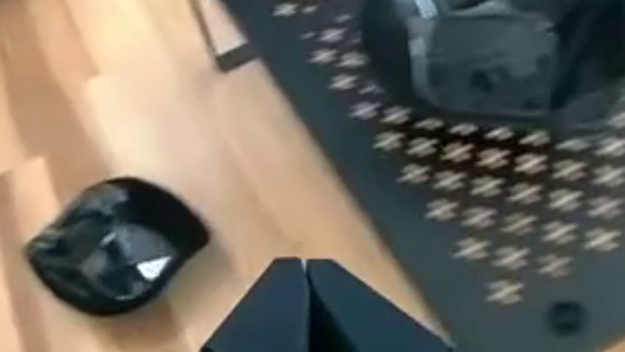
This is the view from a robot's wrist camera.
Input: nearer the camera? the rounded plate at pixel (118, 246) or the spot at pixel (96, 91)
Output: Should be the rounded plate at pixel (118, 246).
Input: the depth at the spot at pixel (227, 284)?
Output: Maybe 39.6 cm.
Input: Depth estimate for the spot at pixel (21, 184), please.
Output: 46.2 cm, roughly.
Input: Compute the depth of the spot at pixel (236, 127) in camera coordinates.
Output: Close to 45.9 cm.
